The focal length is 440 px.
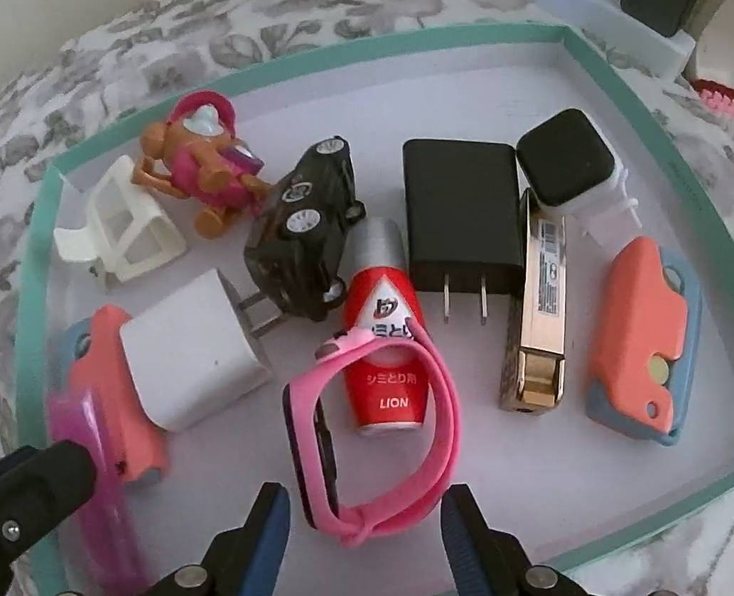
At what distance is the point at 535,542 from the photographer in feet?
0.40

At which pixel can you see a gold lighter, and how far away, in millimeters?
(538, 306), 134 millimeters

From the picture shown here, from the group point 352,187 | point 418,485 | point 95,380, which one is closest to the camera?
point 418,485

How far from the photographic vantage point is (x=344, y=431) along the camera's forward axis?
143 mm

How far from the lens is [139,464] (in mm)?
125

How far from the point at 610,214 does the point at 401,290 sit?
0.08 metres

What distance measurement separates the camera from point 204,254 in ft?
0.59

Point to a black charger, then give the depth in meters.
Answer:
(460, 221), 0.142 meters

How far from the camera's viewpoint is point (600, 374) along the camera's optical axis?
0.13 m

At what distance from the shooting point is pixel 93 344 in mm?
145

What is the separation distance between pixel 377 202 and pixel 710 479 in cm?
18.0

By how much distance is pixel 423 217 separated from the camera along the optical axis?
143 mm

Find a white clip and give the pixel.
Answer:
[126,228]

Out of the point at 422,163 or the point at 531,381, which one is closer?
the point at 531,381

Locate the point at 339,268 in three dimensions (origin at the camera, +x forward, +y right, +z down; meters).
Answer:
(0.156, -0.009, -0.010)

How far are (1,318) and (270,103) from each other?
0.19m

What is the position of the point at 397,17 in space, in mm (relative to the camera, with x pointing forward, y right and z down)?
(247, 20, -189)

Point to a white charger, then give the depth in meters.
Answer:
(197, 363), 0.130 meters

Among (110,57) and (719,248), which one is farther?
(110,57)

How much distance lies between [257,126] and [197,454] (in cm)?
16.0

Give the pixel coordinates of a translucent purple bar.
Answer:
(98, 498)

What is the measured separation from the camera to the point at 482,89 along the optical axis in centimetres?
20.9

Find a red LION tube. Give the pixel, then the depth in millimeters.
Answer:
(388, 387), 129 millimeters
